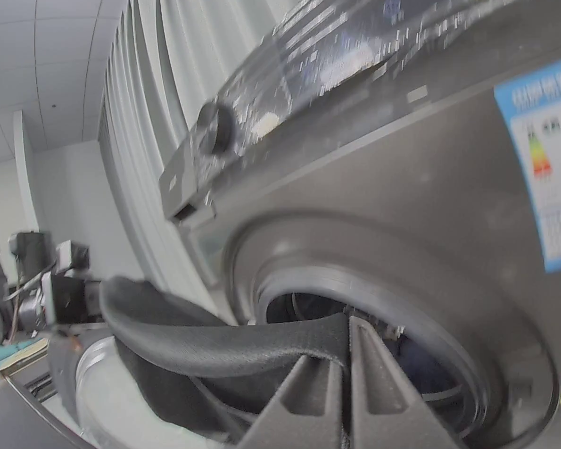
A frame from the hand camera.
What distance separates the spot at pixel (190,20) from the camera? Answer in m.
About 1.01 m
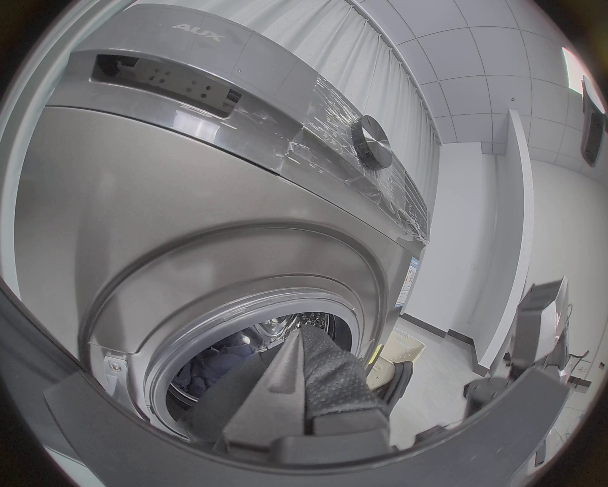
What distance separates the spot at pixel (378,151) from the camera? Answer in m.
About 0.14 m
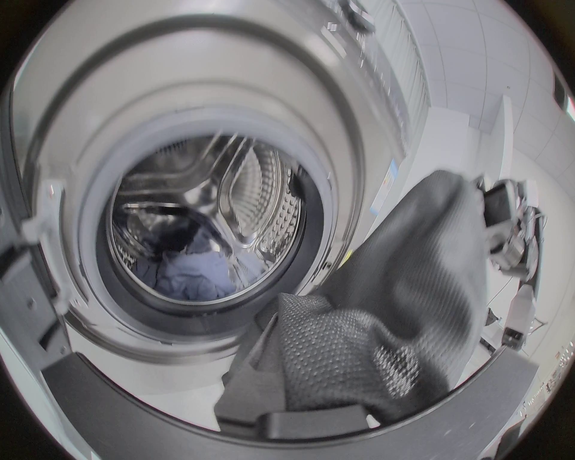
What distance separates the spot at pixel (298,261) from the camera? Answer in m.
About 0.29 m
